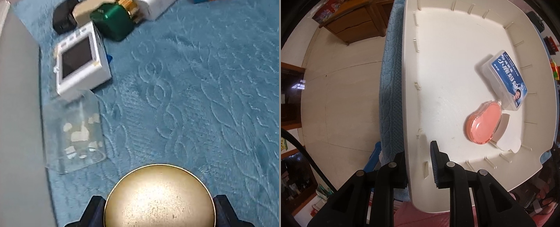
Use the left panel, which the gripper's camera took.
For this image, is the camera closer to the gold ball near (159, 218) or not, when compared with the point at (259, 187)?
=> yes
The point at (59, 168) nearer to the lens than the point at (148, 218)?
=> no
camera to the point at (83, 136) distance pls
Round it. Don't use digits.
=> twenty-one centimetres
Depth estimate for the point at (4, 2), please. Round it. Don't use digits.
=> twenty-six centimetres
What distance is the point at (166, 150) from the camera at? Round it. Don't use digits.
=> eighteen centimetres
